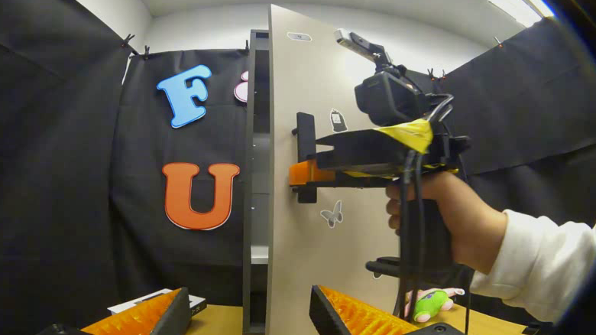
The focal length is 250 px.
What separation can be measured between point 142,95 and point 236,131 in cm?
51.0

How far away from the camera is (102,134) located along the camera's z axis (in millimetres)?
757

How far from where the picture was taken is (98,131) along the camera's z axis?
2.417 ft

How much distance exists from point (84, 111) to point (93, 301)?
864mm

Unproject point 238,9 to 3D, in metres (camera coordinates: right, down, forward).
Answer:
(-0.413, -1.502, 1.593)

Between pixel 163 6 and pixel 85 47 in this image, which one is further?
pixel 163 6

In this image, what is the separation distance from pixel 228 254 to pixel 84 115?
0.853 meters

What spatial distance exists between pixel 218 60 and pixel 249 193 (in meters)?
0.984

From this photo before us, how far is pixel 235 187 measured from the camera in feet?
2.960

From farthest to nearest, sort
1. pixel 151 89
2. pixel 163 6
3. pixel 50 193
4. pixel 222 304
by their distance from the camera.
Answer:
pixel 163 6
pixel 151 89
pixel 222 304
pixel 50 193

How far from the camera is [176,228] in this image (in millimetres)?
822

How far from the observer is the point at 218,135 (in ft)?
3.196

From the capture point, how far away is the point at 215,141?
0.963 metres

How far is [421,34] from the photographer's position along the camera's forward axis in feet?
5.422

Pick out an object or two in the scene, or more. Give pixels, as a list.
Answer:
- tall narrow cabinet (255,211)
- white sleeve (542,265)

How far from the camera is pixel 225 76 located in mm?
1080

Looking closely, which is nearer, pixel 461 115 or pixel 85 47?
pixel 85 47

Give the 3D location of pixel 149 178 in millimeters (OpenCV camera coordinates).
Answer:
(-589, 44, 845)
